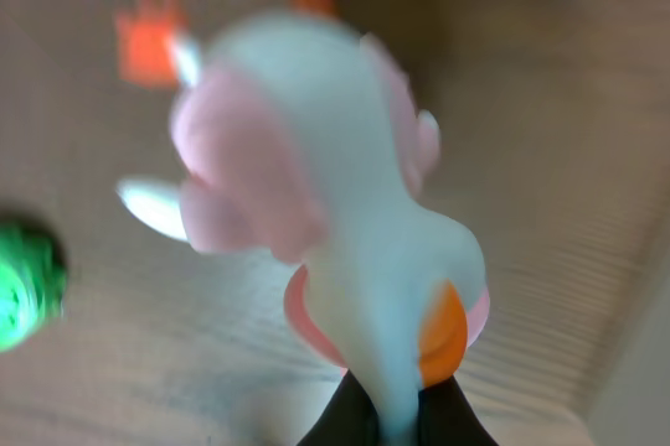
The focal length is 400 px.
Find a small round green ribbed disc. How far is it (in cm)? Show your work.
Location: (30, 278)
Endpoints: (29, 233), (29, 335)
Size in the image = 335 - 233 = 102 px
True size ~ 4.7 cm
Depth = focal length * true size / size in the image = 400 * 4.7 / 102 = 18.4 cm
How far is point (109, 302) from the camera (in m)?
0.204
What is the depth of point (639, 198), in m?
0.206
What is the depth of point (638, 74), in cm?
18.9
